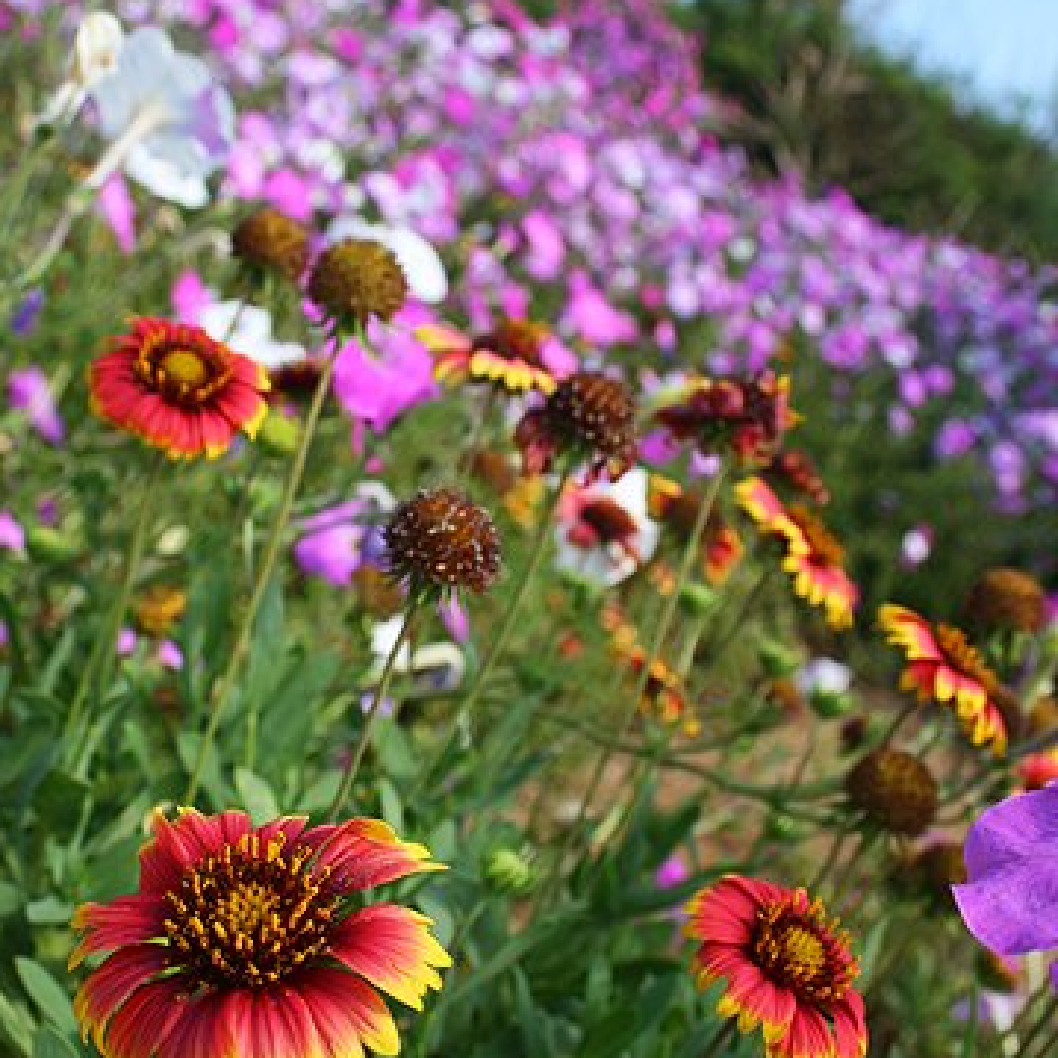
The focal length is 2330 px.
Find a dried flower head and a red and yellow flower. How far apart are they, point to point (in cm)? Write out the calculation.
Dried flower head: pixel (735, 417), depth ≈ 63.8 cm
Red and yellow flower: pixel (254, 959), depth ≈ 39.1 cm
Difference in the image plane ≈ 14.7 cm
Depth difference = 63.8 − 39.1 = 24.7 cm
Distance = √(difference in the image plane² + depth difference²) = √(14.7² + 24.7²) = 28.7 cm
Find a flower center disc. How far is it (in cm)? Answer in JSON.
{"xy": [249, 918], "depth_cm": 39.6}
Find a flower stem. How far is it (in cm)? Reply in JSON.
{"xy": [260, 579], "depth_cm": 51.7}
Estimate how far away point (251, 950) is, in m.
0.39
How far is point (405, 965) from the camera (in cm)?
39.1
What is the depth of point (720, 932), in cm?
44.9
